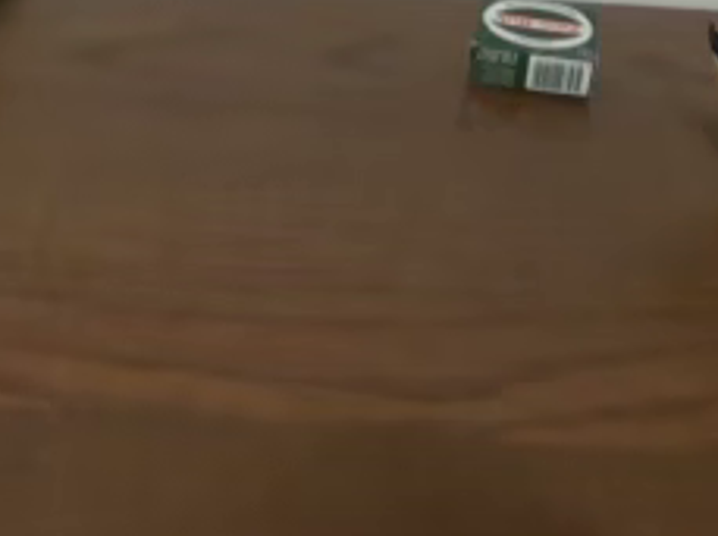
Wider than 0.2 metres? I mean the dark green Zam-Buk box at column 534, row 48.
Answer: nope
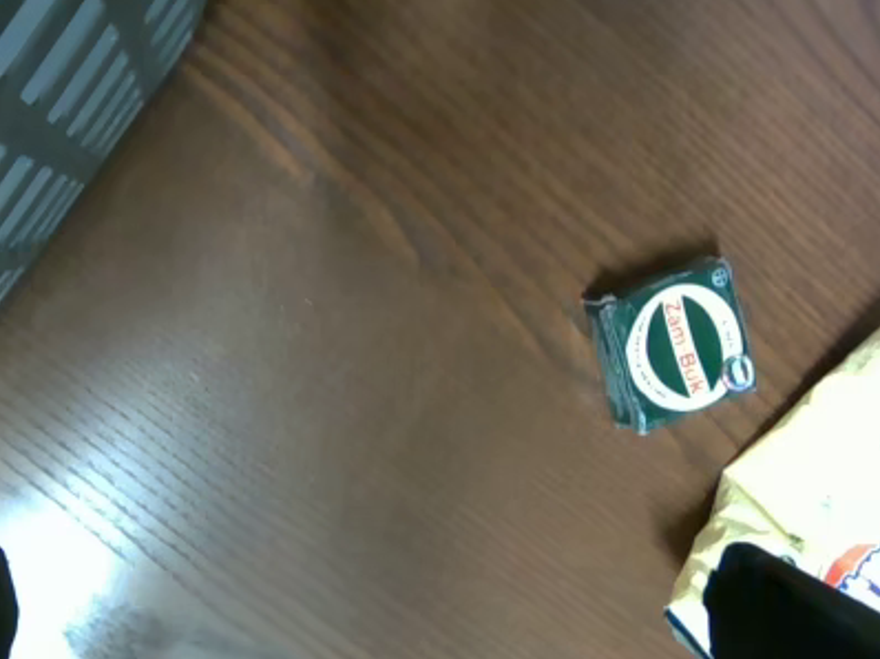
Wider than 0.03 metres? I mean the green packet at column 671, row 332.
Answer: yep
